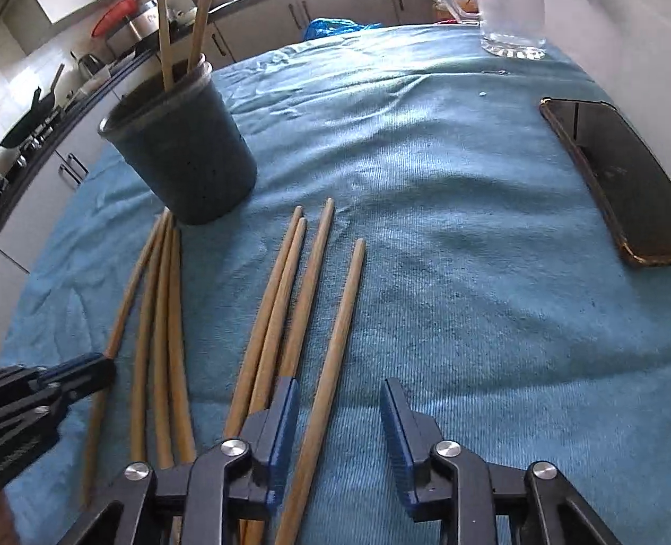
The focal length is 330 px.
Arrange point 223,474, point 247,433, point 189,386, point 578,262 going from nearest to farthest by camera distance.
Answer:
1. point 223,474
2. point 247,433
3. point 578,262
4. point 189,386

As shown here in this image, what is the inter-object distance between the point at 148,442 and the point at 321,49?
47.3 centimetres

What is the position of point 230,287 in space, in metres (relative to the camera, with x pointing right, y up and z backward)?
(-0.061, -0.008, -0.182)

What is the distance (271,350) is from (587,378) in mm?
145

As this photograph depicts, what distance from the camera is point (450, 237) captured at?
0.160 meters

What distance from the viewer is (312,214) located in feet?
0.640

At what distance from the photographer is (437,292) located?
0.481 ft

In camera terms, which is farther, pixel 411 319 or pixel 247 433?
pixel 411 319

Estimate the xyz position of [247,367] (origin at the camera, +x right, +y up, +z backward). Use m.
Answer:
(-0.041, -0.044, -0.143)

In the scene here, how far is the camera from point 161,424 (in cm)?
13.7

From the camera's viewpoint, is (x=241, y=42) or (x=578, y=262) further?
(x=241, y=42)

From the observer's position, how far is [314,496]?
0.110 m

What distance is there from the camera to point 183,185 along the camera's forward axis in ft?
0.626

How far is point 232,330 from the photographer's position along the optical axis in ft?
0.543

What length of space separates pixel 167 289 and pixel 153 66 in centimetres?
158.0

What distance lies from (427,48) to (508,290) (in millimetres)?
324

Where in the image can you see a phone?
[629, 179]

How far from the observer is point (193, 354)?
0.164 m
